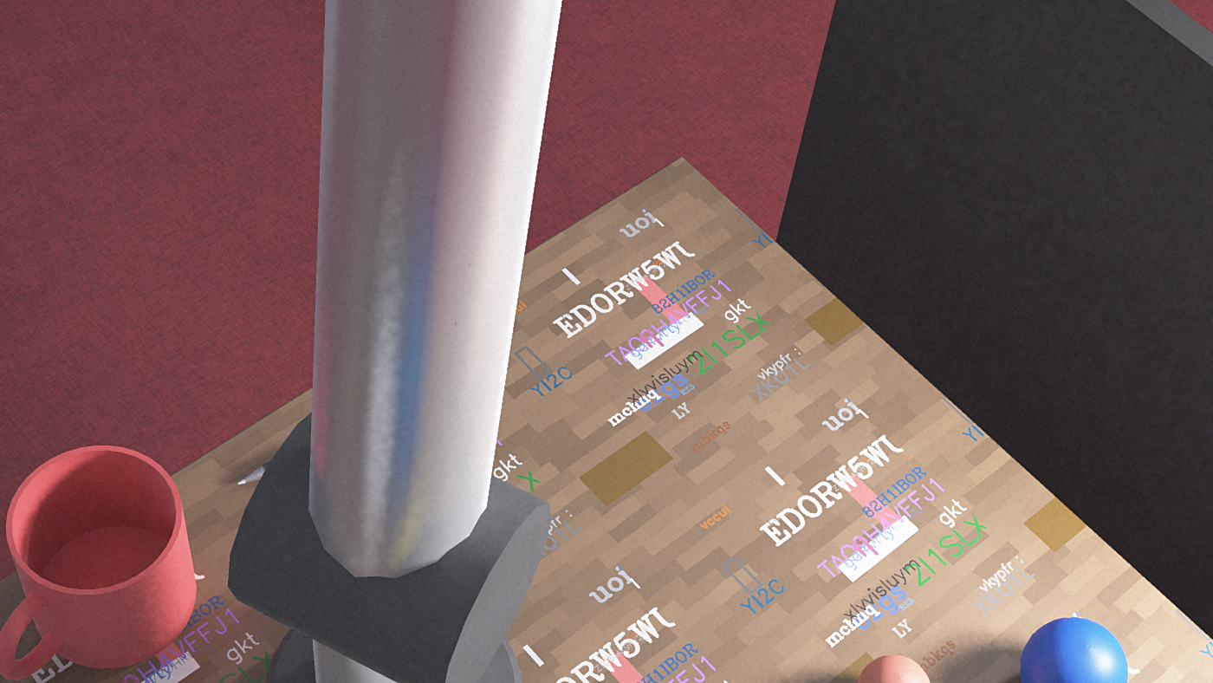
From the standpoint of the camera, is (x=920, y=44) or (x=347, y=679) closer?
(x=347, y=679)

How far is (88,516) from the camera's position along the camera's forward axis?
106.3 cm

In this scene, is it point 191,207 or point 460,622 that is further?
point 191,207

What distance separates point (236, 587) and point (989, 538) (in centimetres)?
46.5

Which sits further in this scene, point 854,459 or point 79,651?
point 854,459

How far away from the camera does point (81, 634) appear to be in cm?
100.3

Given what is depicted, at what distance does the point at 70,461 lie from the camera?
1015mm

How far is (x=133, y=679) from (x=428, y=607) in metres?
0.276

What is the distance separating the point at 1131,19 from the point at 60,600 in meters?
0.661

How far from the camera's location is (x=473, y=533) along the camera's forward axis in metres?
0.836

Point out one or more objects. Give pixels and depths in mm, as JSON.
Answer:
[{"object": "mug", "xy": [94, 545], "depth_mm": 1070}]

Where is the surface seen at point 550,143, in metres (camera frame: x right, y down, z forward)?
(-0.061, -0.217, 2.138)

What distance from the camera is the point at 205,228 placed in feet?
6.664

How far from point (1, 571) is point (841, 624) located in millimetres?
979

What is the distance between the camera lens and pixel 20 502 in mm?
997

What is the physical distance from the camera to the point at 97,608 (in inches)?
38.55

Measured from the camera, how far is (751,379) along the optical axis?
117.6 centimetres

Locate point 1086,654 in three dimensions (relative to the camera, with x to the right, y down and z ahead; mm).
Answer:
(251, 164, 1024)
